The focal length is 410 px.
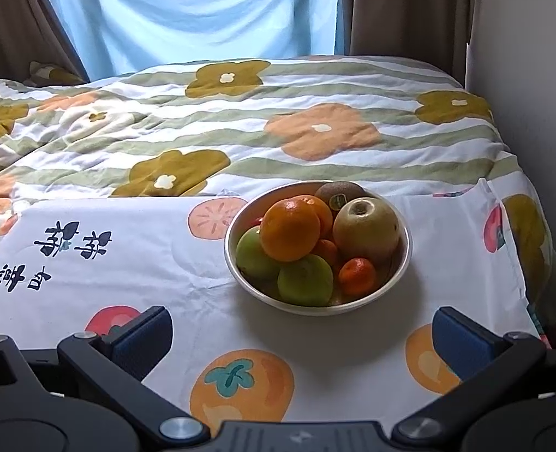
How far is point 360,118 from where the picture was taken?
104.3 centimetres

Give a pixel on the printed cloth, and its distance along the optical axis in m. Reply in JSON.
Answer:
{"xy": [119, 255], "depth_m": 0.480}

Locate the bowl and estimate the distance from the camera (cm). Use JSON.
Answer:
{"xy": [397, 274], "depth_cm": 38.0}

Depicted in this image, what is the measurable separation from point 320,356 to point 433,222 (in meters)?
0.232

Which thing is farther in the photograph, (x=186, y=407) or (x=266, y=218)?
(x=266, y=218)

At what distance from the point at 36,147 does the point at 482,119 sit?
1.326 metres

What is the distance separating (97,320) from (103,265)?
0.085 meters

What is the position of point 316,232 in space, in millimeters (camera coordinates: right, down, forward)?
(34, 6, 367)

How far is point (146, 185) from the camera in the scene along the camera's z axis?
914mm

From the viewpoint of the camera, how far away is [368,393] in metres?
0.327

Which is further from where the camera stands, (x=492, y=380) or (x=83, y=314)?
(x=83, y=314)

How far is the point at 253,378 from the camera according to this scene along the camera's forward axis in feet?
1.146

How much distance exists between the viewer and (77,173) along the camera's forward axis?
99.7cm

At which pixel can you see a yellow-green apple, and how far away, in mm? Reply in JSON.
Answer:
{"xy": [367, 230], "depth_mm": 399}

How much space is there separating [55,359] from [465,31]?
1.623 metres

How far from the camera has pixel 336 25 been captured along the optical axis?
1.500 metres

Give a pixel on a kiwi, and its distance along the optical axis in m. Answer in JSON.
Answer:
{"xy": [339, 194], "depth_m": 0.462}

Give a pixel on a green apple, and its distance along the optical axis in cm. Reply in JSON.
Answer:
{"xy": [305, 279], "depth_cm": 36.9}

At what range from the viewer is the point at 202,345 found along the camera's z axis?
0.378 meters

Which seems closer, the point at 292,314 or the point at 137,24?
the point at 292,314

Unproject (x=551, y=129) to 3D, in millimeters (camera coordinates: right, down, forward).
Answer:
(739, -261, 900)

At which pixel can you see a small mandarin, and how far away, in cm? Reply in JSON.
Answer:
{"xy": [357, 275], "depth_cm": 38.2}

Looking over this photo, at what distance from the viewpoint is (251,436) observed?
0.057m
